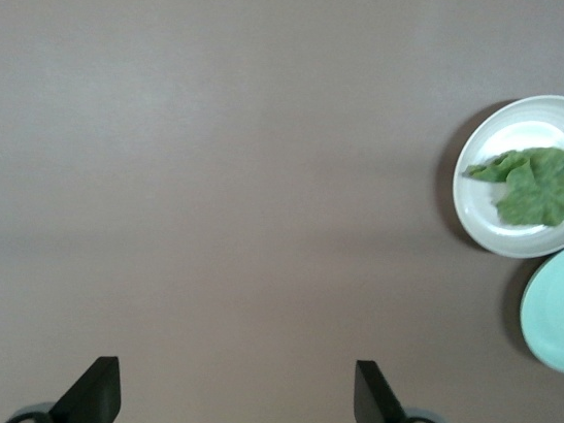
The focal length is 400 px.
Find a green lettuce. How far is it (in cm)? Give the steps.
Position in the image: (546, 182)
Edge pixels: (527, 149), (527, 224)
Apparent span = 224 - 149 = 75 px
Physical span ~ 9.6 cm
Depth = focal length * physical span / apparent span = 400 * 9.6 / 75 = 51.2 cm
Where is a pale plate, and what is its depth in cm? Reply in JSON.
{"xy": [556, 298], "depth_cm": 53.7}
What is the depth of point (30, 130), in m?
0.514
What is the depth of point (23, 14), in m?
0.481
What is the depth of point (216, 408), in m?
0.606
